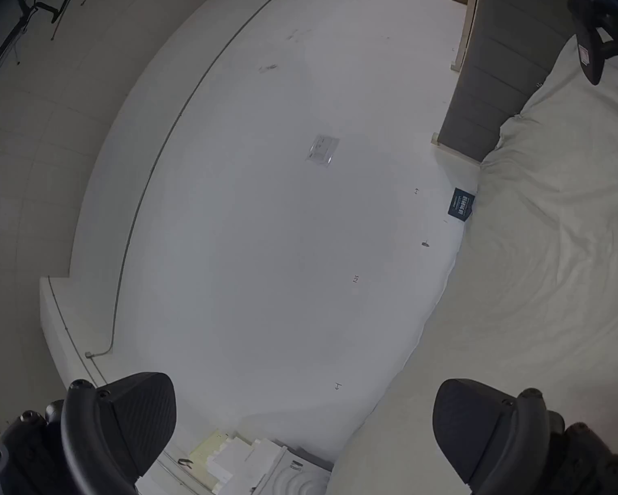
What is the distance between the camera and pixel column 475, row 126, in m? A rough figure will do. Depth: 0.79 m.
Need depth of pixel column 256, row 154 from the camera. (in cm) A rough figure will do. The camera is 157 cm from pixel column 256, row 154.
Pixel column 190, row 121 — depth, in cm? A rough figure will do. Around 188 cm.
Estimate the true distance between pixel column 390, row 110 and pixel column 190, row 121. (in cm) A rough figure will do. I get 182 cm.
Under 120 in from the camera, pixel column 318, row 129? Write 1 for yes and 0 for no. 1
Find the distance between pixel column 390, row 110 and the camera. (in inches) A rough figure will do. Somewhere near 52 in.
